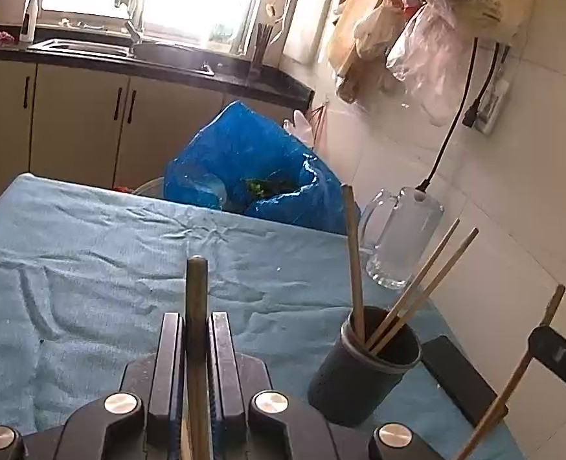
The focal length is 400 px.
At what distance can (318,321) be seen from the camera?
19.74 inches

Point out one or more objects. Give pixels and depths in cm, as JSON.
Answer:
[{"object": "blue towel", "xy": [70, 307], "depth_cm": 36.4}, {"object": "wooden chopstick", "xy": [198, 287], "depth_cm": 11.5}, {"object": "cup", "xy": [362, 375], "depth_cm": 33.3}]

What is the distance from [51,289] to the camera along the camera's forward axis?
373 mm

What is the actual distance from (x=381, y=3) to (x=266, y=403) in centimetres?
112.5

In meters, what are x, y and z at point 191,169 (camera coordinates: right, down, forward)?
(-0.192, -0.129, 0.819)

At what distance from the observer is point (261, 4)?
1.785 meters

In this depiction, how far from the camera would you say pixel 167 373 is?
0.088 m

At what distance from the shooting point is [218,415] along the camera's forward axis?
2.98 inches

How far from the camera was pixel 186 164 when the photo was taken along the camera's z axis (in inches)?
31.71

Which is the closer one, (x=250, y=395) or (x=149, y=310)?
(x=250, y=395)

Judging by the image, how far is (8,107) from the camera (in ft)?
3.998

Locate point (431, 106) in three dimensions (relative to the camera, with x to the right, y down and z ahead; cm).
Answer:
(32.5, -25.3, 77.7)

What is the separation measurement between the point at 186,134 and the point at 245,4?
35.62 inches

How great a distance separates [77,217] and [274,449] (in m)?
0.520

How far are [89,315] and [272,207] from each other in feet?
1.427

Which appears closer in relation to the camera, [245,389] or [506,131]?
[245,389]

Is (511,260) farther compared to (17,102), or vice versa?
(17,102)

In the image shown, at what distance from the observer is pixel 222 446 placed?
7.1cm
